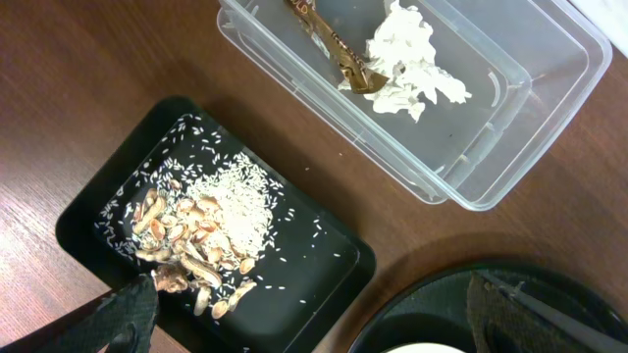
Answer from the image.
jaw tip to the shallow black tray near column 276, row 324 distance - 28.0 centimetres
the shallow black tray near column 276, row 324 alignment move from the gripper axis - left by 4.2 centimetres, then down by 22.1 centimetres
